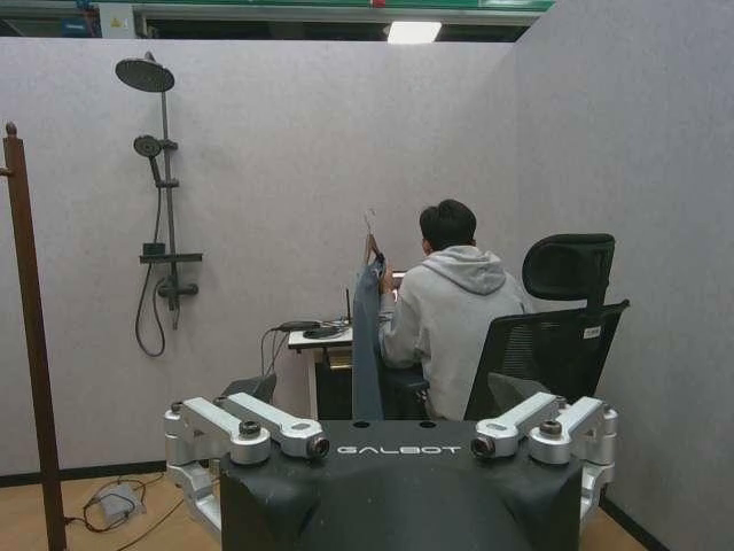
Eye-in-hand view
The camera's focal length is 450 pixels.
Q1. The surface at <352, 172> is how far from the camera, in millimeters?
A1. about 2317 millimeters

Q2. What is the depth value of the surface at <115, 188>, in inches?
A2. about 85.5 inches

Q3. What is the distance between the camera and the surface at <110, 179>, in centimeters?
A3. about 216.7 centimeters

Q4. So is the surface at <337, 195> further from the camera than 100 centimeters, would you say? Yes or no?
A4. yes

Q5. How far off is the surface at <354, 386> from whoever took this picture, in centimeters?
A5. about 134.5 centimeters

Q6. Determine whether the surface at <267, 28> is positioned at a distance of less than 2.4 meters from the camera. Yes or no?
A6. no

